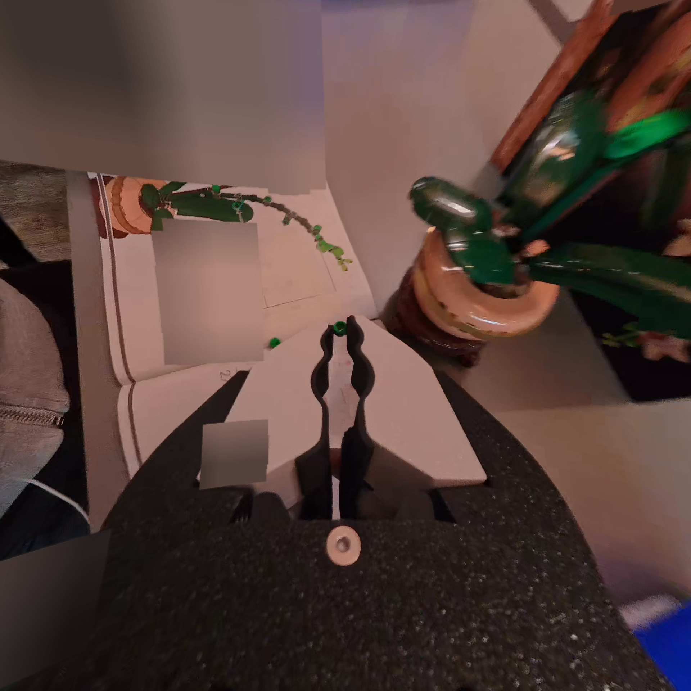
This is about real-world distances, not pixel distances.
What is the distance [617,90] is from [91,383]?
38.4 centimetres

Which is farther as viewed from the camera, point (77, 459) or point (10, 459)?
point (77, 459)

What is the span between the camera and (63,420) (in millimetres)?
226

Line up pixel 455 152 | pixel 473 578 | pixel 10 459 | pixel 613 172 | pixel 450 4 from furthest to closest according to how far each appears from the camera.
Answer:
1. pixel 450 4
2. pixel 455 152
3. pixel 10 459
4. pixel 613 172
5. pixel 473 578

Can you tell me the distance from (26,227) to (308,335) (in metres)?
1.358

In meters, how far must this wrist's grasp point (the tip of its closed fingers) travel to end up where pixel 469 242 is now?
0.067

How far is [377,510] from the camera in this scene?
17.6 centimetres

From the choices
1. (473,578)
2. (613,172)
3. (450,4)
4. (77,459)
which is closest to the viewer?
(473,578)

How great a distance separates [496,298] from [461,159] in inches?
8.24

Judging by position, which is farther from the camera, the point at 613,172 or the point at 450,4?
the point at 450,4

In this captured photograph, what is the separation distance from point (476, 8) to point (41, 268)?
620 mm

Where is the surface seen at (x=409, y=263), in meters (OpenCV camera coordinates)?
(0.053, -0.068, 0.240)

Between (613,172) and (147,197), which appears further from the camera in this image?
(147,197)

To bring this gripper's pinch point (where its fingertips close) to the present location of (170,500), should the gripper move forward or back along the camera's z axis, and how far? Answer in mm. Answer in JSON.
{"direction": "back", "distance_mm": 84}

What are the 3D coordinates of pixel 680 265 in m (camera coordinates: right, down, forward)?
(0.123, -0.029, 0.106)

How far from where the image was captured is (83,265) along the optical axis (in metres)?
0.202

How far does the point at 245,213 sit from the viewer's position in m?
0.232

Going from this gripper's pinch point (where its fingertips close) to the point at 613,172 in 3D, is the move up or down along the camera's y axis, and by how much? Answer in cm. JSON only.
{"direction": "up", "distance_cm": 5.1}

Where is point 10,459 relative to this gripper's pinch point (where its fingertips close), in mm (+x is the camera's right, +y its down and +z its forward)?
(-218, 85, 46)

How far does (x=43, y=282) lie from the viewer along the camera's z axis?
1.023 feet

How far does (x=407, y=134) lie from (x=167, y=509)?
34.7 centimetres

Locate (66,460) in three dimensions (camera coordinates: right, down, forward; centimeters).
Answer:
(-22.3, 9.2, 23.2)

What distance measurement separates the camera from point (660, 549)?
7.75 inches

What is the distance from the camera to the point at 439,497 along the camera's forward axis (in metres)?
0.061

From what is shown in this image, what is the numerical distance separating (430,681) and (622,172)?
287 millimetres

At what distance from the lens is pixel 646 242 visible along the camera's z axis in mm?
193

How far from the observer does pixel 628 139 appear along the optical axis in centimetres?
7.9
